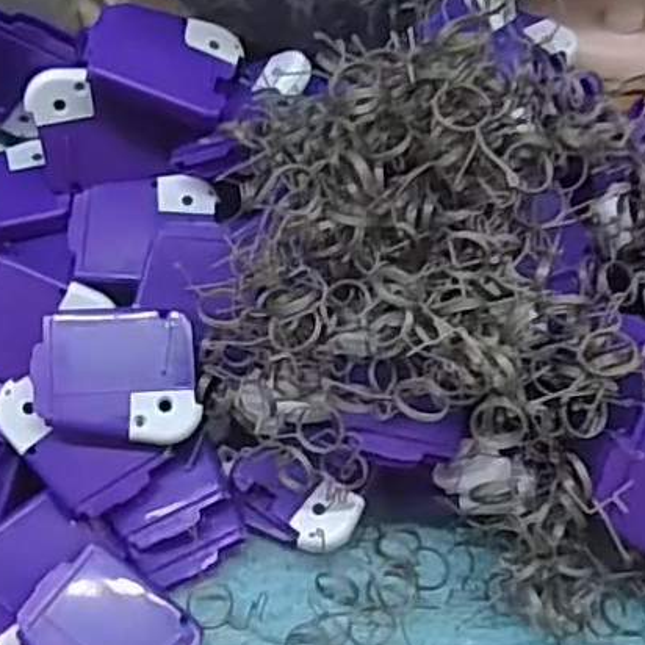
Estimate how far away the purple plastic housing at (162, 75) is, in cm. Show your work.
Opposite edges: (88, 30), (232, 87)
True size ≈ 6.6 cm
Size in the image = √((232 - 88)² + (87 - 30)²) = 155 px
Focal length ≈ 890 px
Distance from the camera = focal length × true size / size in the image = 890 × 6.6 / 155 = 37.9 cm
